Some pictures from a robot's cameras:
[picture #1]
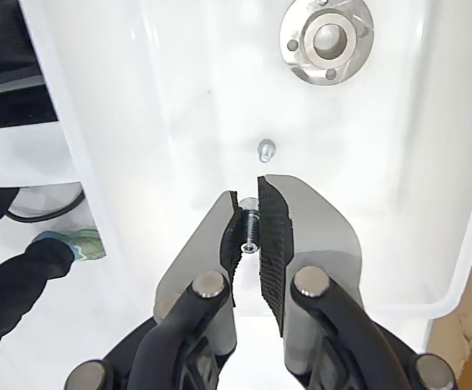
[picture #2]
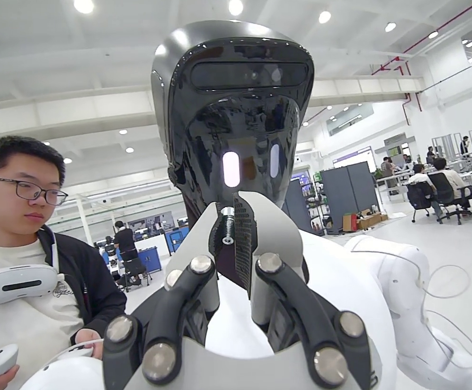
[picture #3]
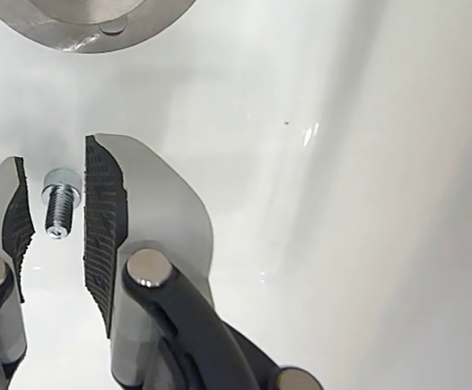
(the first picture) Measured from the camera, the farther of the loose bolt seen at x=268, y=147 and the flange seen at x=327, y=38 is the loose bolt.
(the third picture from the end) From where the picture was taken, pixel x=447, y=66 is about twenty centimetres away.
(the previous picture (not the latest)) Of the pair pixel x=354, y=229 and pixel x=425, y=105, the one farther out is pixel x=425, y=105.
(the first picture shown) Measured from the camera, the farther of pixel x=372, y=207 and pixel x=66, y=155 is pixel x=66, y=155.
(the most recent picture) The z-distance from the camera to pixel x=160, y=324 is eight centimetres.
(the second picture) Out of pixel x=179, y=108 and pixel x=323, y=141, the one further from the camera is pixel x=323, y=141.
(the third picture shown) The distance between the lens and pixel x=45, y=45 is nine centimetres.
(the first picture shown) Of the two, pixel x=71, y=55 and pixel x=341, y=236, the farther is pixel x=71, y=55.
